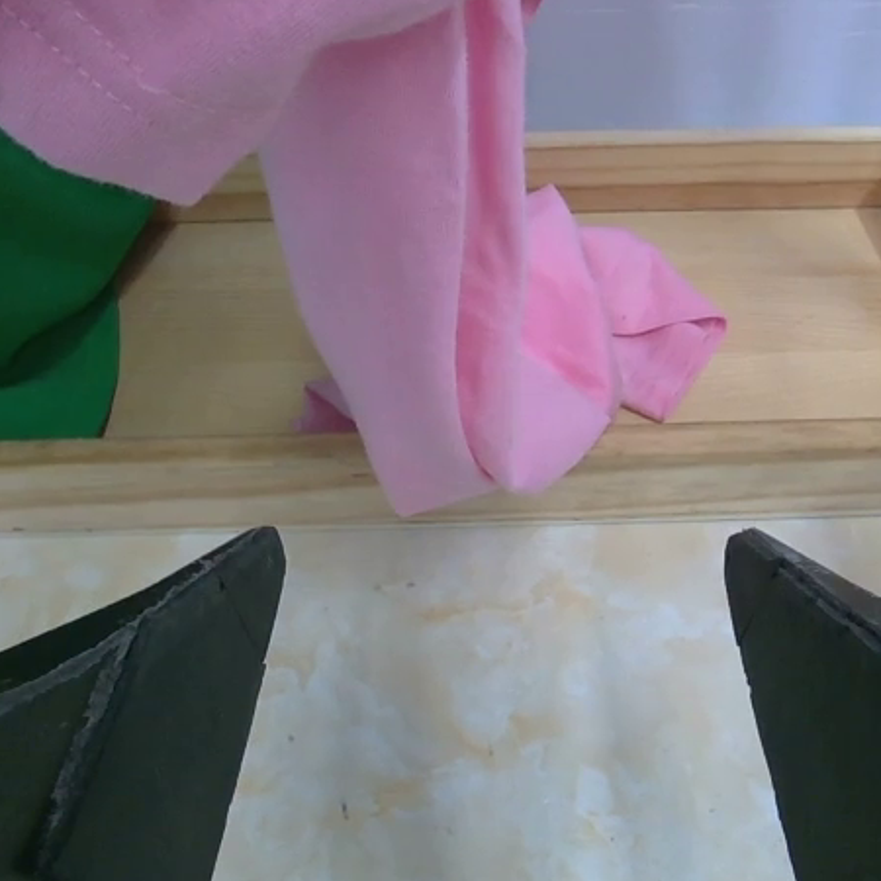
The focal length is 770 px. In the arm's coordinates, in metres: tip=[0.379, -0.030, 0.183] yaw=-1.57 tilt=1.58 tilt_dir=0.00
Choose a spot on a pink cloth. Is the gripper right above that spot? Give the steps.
Pink cloth: at (486, 327)
Spot straight below the gripper: (518, 801)
Offset right in the image: about -0.005 m
Offset up in the image: about 0.067 m
Image right, in the arm's axes = (cos(yaw), sin(yaw)) = (cos(-1.57), sin(-1.57)) = (0.001, -1.000)
Image up, in the arm's axes = (-sin(yaw), cos(yaw)) = (1.000, 0.001)
Move = offset right * image right + offset up * image up = -0.005 * (0.001, -1.000) + 0.067 * (1.000, 0.001) = (0.067, 0.005) m
Goal = tip + move = (0.379, -0.030) + (0.067, 0.005) = (0.446, -0.025) m
Distance to move = sqrt(0.067^2 + 0.005^2) = 0.067 m
Lined up (within 0.02 m)? 0.067 >= 0.02, so no
